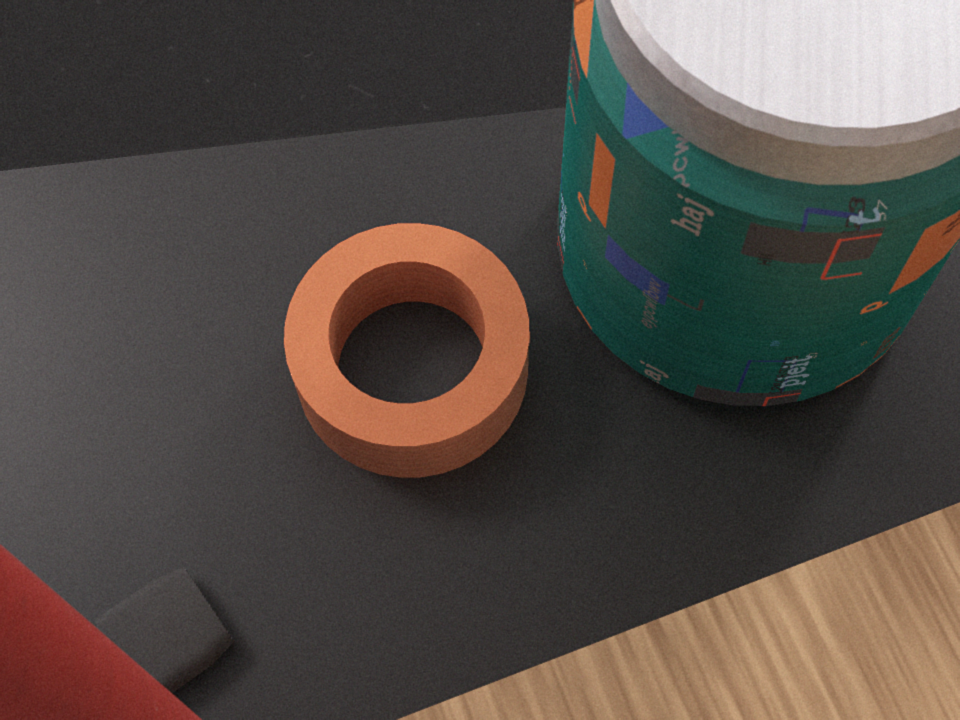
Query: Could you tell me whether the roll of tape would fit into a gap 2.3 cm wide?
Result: no
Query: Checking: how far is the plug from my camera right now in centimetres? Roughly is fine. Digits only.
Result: 28
